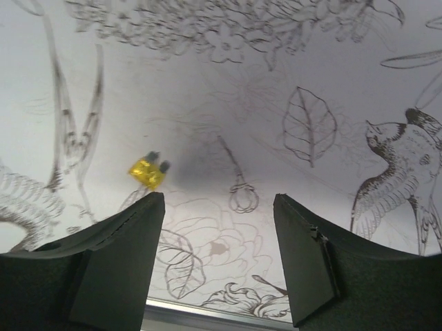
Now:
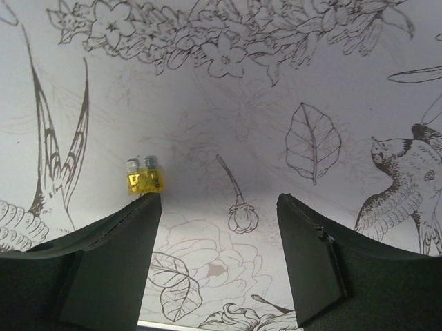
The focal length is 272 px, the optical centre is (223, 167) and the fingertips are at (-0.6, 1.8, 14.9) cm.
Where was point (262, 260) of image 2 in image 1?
[262, 240]
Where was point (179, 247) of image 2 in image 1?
[183, 225]
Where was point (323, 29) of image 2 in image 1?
[317, 17]
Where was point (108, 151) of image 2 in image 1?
[118, 131]
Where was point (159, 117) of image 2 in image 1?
[164, 100]
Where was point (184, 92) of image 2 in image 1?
[188, 76]
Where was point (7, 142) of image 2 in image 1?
[29, 121]
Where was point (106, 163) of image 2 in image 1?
[117, 142]
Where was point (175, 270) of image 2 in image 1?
[180, 248]
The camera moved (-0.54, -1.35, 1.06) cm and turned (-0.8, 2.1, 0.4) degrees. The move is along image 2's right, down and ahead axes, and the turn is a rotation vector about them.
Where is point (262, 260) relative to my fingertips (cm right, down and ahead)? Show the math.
Match in image 1: (262, 240)
Lens distortion: small
Without the rotation = (262, 240) rotated by (0.8, -2.1, -0.4) degrees = (252, 235)
Disparity in y = 235 - 260 = -25 px
Pixels from centre = 235 - 167 = 68 px
Depth = (focal length · move down - pixels from centre · move ahead) / disparity = (272 · (-1.35) - 68 · 1.06) / (-25) = (-367.2 - 72.08) / (-25) = -439.28 / (-25) = 17.6 cm
Right of the camera = (x - centre x) · depth / focal length = (262 - 223) · 17.6 / 272 = 2.5 cm
Down from the camera = (y - centre y) · depth / focal length = (260 - 167) · 17.6 / 272 = 6.0 cm
From the fingertips = (right, down, depth) - fingertips = (2.5, 6.0, 17.6) - (-0.6, 1.8, 14.9) = (3.1, 4.2, 2.7) cm
Between the fingers? no
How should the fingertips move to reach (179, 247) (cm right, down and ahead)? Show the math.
Match in image 1: (183, 225)
Lens distortion: small
Without the rotation = (183, 225) rotated by (0.8, -2.1, -0.4) degrees = (173, 222)
Disparity in y = 222 - 247 = -25 px
Pixels from centre = 222 - 167 = 55 px
Depth = (focal length · move down - pixels from centre · move ahead) / disparity = (272 · (-1.35) - 55 · 1.06) / (-25) = (-367.2 - 58.3) / (-25) = -425.5 / (-25) = 17.0 cm
Right of the camera = (x - centre x) · depth / focal length = (179 - 223) · 17.0 / 272 = -2.8 cm
Down from the camera = (y - centre y) · depth / focal length = (247 - 167) · 17.0 / 272 = 5.0 cm
From the fingertips = (right, down, depth) - fingertips = (-2.8, 5.0, 17.0) - (-0.6, 1.8, 14.9) = (-2.2, 3.2, 2.1) cm
Between the fingers? no
